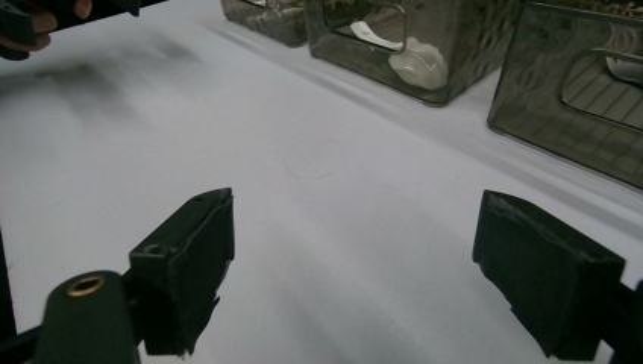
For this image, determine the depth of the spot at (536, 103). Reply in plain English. Its depth is about 181 millimetres.
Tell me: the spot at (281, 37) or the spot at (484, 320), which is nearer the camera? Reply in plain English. The spot at (484, 320), by the look of it.
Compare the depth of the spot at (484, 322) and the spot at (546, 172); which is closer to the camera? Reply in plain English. The spot at (484, 322), it seems.
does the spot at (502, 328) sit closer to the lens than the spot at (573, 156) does yes
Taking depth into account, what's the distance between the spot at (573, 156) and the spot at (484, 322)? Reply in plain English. Close to 114 millimetres.
